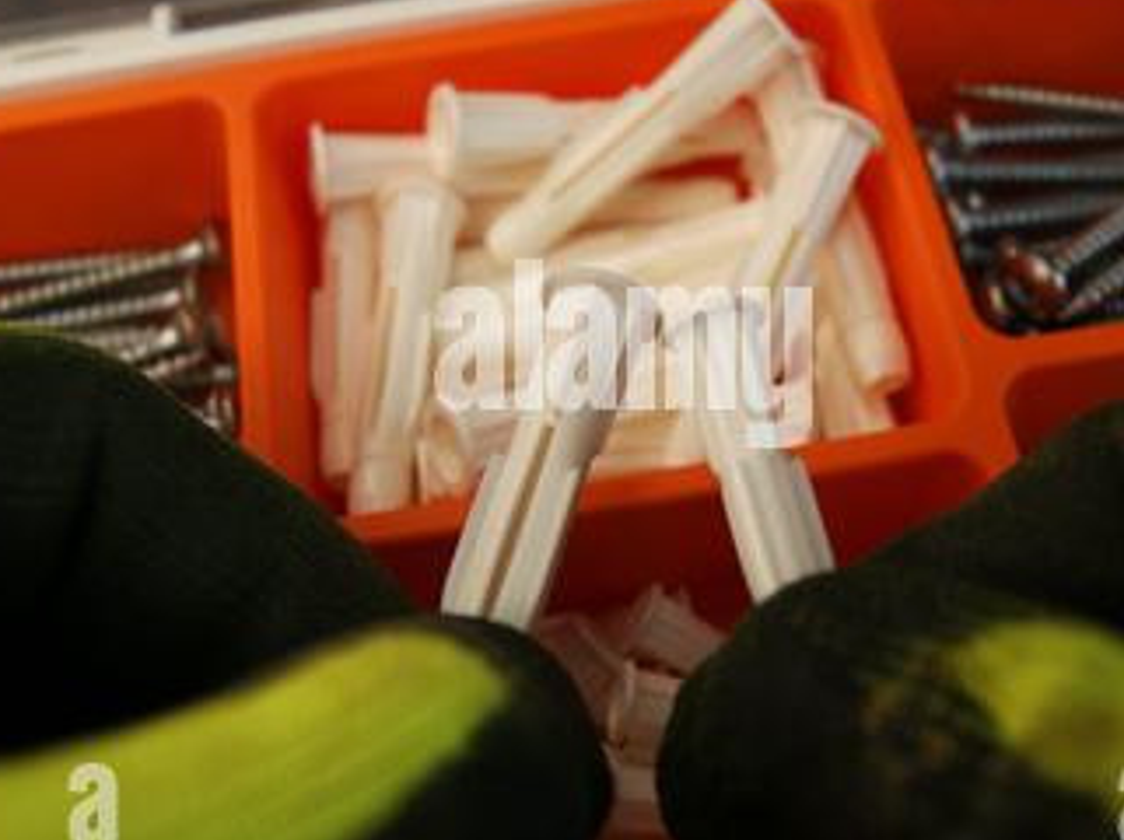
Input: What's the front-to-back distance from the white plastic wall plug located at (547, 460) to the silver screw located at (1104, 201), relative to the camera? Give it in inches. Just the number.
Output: 1.9
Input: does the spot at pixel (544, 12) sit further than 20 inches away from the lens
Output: nope
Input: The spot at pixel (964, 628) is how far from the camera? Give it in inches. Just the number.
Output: 5.7
